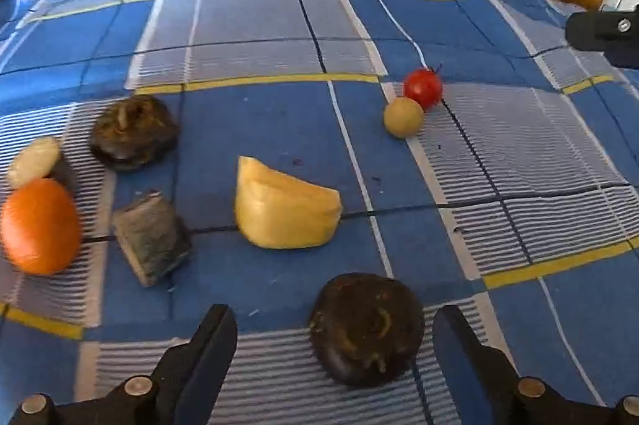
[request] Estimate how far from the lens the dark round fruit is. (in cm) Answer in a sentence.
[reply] The depth is 12.3 cm.
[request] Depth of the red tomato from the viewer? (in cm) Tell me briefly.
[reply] 22.6 cm, roughly.
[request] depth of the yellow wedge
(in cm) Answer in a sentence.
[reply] The yellow wedge sits about 15.3 cm away.
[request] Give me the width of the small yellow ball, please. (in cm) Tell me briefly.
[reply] Around 2.4 cm across.
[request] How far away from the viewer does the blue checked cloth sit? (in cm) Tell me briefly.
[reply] Looks like 17.5 cm.
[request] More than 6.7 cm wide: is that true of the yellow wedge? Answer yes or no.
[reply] no
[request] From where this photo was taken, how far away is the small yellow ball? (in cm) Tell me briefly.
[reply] Depth: 21.0 cm.
